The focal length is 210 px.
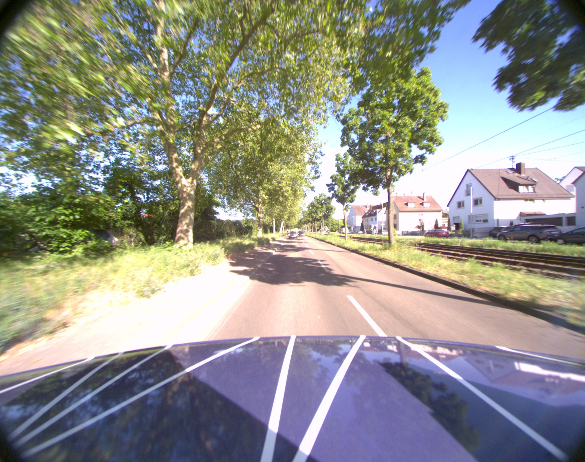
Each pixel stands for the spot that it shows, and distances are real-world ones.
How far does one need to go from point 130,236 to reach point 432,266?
696 inches

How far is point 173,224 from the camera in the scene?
17.3 m

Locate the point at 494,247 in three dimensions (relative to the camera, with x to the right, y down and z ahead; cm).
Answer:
(1365, 98, 1394)

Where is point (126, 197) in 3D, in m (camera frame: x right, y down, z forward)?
(-10.79, -2.30, 13.24)

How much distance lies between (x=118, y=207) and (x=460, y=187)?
49183mm

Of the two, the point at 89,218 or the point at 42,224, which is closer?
the point at 42,224

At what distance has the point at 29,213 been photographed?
832 cm

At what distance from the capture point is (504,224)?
103 ft

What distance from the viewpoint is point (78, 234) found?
954 cm

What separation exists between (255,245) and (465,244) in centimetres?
1696

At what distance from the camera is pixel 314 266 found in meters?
9.94

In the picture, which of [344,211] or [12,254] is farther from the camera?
[344,211]

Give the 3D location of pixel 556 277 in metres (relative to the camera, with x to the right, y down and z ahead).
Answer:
(9.01, 1.52, 7.05)

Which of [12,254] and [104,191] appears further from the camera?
[104,191]

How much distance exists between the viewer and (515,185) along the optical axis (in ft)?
105

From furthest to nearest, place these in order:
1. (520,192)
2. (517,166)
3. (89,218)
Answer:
(517,166)
(520,192)
(89,218)

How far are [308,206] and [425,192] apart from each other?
36039mm

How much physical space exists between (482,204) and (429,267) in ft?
123

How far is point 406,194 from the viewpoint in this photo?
64263 millimetres

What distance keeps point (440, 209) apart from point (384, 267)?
6359 cm

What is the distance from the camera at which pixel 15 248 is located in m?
8.41

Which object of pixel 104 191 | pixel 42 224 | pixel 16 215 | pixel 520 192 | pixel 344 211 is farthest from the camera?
pixel 520 192

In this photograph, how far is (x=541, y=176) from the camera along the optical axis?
1352 inches
